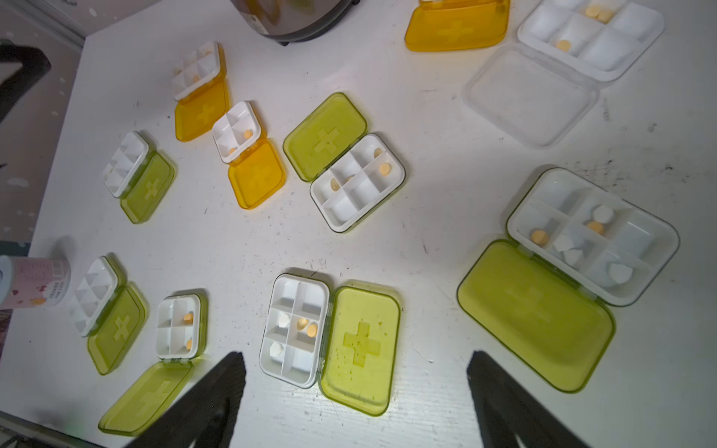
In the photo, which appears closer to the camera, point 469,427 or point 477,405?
point 477,405

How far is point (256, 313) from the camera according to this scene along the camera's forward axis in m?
0.293

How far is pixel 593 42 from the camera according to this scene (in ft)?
0.715

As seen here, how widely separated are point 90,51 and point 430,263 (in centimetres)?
81.8

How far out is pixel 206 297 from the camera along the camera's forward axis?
1.046 ft

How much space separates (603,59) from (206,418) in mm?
347

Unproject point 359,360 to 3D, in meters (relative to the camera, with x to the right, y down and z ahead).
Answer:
(0.003, 0.126, 0.244)

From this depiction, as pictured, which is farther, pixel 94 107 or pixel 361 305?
pixel 94 107

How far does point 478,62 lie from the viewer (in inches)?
10.43

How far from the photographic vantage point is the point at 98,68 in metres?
0.525

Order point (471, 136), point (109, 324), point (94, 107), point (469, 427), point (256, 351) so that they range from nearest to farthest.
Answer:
1. point (469, 427)
2. point (471, 136)
3. point (256, 351)
4. point (109, 324)
5. point (94, 107)

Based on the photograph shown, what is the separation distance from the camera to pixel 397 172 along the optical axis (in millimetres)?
267

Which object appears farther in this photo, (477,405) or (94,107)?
(94,107)

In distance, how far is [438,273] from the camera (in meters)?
0.238

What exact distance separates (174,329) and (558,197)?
42.1 centimetres

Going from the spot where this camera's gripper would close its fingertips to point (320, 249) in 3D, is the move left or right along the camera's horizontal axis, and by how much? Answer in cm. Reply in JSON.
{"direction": "left", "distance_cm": 4.1}

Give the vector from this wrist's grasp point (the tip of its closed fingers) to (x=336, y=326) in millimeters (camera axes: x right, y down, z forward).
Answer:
(-21, 50, 163)

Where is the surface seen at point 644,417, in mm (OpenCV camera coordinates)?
(203, 129, 177)

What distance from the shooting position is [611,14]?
0.221 metres

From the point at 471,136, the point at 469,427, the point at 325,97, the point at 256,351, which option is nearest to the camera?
the point at 469,427

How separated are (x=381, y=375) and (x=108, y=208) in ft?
1.641

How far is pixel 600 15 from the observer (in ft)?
0.732

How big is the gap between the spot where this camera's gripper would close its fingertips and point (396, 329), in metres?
0.155

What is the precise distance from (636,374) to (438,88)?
0.280 metres

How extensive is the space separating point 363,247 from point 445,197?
0.314ft

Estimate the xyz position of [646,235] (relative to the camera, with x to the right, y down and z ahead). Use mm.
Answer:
(223, 10, 193)

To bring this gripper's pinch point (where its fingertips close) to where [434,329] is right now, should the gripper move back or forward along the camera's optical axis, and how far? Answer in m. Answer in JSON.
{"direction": "forward", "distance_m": 0.135}
